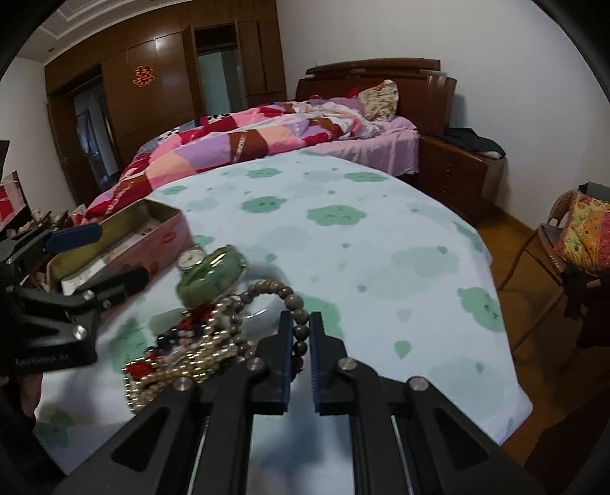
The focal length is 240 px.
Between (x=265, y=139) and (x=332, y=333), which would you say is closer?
(x=332, y=333)

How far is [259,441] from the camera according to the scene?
0.100 metres

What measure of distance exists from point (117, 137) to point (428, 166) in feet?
11.752

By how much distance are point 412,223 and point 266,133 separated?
40.34 inches

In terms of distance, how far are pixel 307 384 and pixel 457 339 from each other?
0.108 m

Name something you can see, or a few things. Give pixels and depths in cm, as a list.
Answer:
- worktop [380,235]: 23.4 cm

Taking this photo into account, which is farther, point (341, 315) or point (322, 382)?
point (341, 315)

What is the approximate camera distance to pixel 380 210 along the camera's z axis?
0.269 meters

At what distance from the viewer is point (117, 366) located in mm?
141

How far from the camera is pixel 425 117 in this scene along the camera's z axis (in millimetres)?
1218

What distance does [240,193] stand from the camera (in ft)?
1.183

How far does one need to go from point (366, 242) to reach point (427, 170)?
146.8cm

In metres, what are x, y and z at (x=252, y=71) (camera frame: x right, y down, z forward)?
(-0.651, -2.721, 2.503)

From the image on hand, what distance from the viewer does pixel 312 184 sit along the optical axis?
35.2 cm

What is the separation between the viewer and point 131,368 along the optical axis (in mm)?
125

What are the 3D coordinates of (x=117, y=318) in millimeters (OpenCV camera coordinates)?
(-188, 61, 184)

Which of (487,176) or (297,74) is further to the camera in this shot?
(297,74)

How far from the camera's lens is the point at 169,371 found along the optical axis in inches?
5.05
